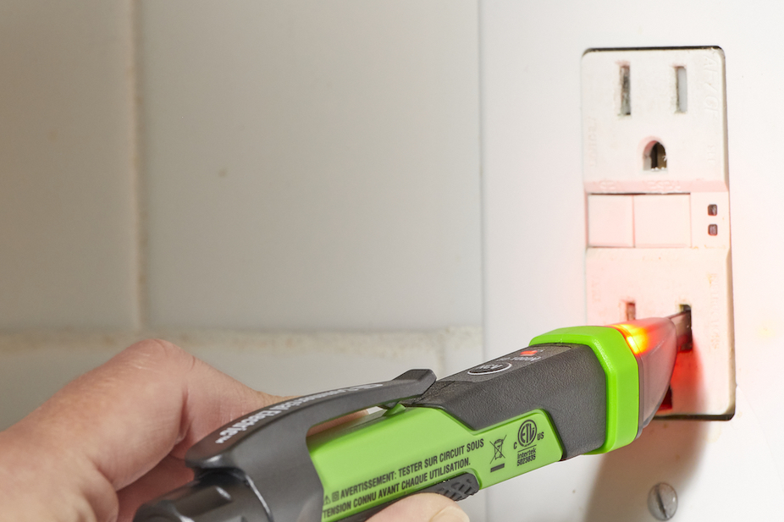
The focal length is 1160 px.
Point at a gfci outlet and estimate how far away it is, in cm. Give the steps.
Position in the image: (662, 206)
Edges: (637, 51), (692, 413)
Size in pixels = √((692 - 637)² + (413 - 51)²) = 366 px
Physical size ≈ 6.8 cm
Distance from the camera = focal length · physical size / size in pixels = 1160 · 6.8 / 366 = 21.6 cm
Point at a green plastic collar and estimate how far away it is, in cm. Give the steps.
Position in the image: (614, 376)
Edges: (586, 326), (636, 437)
Size in pixels = √((636 - 586)² + (437 - 326)²) = 122 px
Physical size ≈ 2.0 cm
Distance from the camera = focal length · physical size / size in pixels = 1160 · 2.0 / 122 = 19.0 cm
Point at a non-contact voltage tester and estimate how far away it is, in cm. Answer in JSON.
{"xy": [397, 451], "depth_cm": 16.8}
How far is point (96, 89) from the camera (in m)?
0.253
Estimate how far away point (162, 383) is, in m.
0.193
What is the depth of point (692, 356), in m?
0.217
